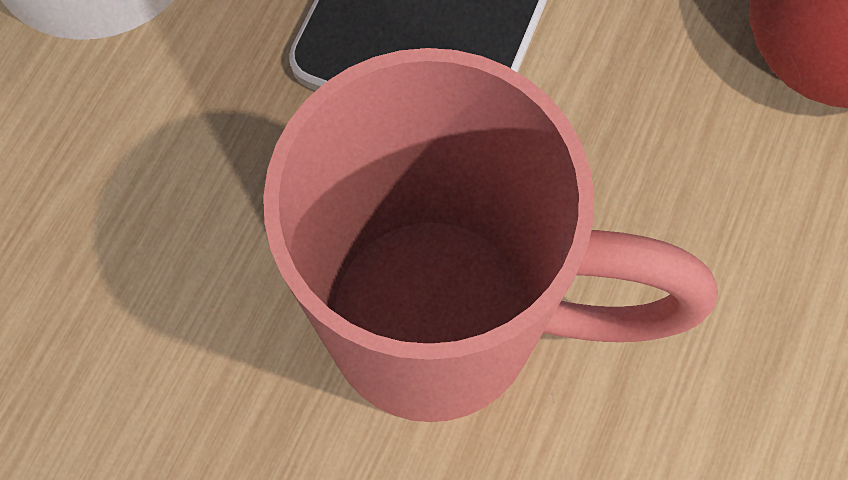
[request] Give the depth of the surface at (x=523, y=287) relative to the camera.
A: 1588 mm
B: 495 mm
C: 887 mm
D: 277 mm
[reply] D
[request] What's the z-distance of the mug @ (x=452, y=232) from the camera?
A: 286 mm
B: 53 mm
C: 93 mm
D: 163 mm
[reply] A
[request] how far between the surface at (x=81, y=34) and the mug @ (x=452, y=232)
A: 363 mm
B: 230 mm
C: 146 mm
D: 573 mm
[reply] C
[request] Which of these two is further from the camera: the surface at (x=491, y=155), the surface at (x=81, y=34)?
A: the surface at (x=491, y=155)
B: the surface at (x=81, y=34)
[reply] B
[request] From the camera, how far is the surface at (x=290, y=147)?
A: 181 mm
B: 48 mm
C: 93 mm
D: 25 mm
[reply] A
